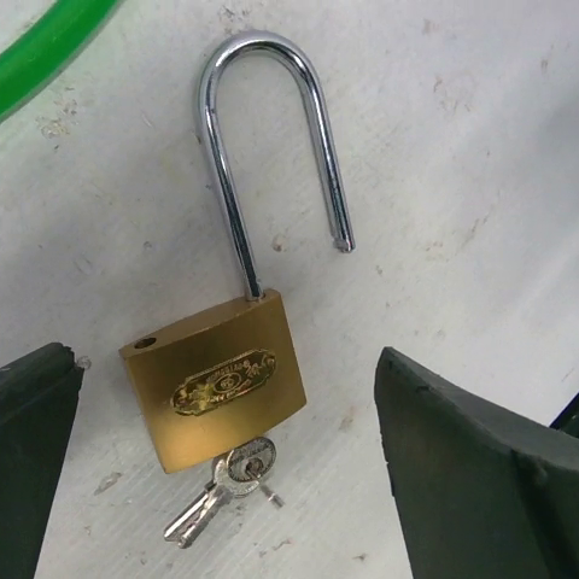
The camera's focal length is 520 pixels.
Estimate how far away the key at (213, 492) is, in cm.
19.5
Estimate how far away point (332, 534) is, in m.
0.227
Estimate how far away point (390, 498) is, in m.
0.234
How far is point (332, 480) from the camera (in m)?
0.219
